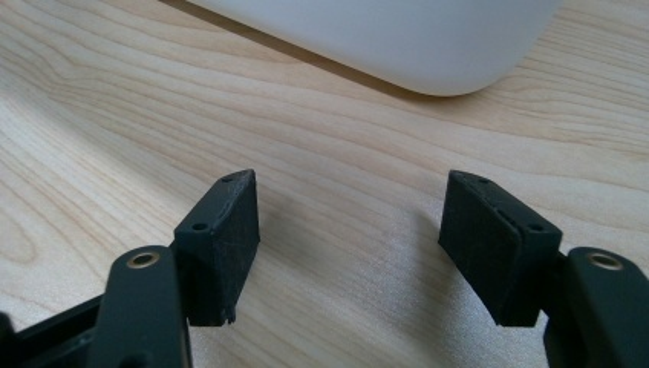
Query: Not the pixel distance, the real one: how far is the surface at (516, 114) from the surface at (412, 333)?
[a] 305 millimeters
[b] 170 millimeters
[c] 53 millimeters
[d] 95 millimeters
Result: [d]
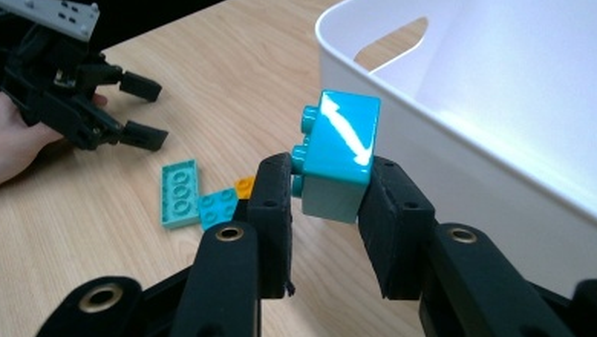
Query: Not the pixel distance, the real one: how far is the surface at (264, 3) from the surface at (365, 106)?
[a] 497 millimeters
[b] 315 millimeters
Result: [a]
